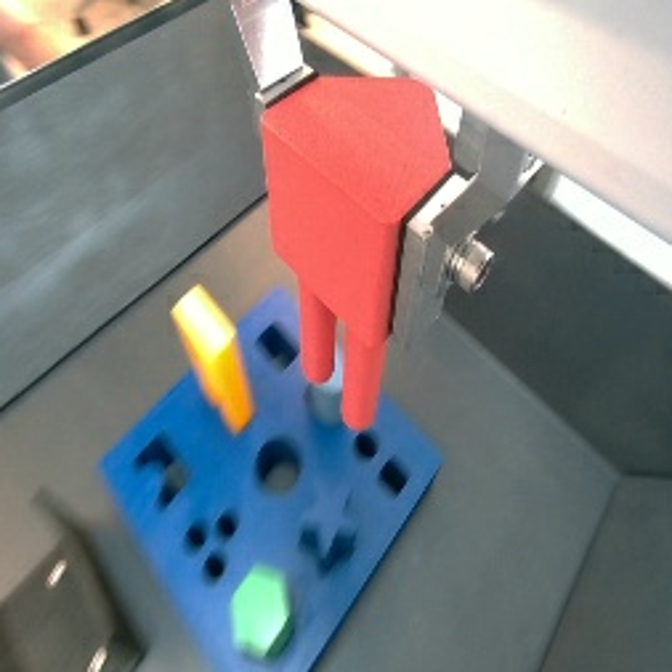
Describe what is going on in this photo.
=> A gripper is holding a red block with two round pegs above a blue board with holes of various shapes. A yellow-orange piece and a green piece are already standing in the board. The board lies on a grey surface with grey walls around it.
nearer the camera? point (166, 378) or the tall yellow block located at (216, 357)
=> tall yellow block located at (216, 357)
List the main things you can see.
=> A metal gripper, a red block with two pegs, a blue board with shaped holes, a yellow-orange piece and a green piece are in view.
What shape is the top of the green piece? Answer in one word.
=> Hexagon
